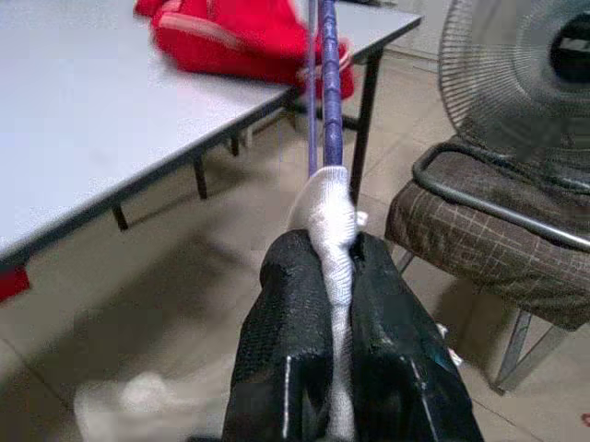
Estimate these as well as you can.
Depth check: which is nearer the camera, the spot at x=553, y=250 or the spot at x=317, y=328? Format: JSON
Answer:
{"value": "spot at x=317, y=328"}
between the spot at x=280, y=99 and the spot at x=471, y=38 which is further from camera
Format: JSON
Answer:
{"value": "spot at x=471, y=38"}
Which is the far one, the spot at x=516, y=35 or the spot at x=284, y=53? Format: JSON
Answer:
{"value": "spot at x=516, y=35"}
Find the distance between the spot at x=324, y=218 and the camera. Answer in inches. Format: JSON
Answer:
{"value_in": 3.1}
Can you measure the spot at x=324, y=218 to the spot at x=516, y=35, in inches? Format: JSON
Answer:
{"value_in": 27.1}
